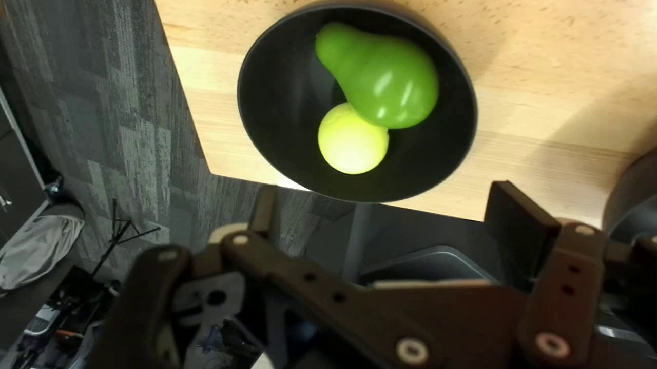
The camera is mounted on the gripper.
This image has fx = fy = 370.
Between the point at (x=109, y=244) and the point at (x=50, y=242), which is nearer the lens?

The point at (x=50, y=242).

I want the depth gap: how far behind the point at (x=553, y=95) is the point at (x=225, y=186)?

146 centimeters.

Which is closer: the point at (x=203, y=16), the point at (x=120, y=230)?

The point at (x=203, y=16).

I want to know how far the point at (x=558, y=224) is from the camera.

12 centimeters.

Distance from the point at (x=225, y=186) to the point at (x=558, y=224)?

171 centimeters.

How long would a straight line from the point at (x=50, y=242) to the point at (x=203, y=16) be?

240 centimeters.

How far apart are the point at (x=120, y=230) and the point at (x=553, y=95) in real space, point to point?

248 centimeters.

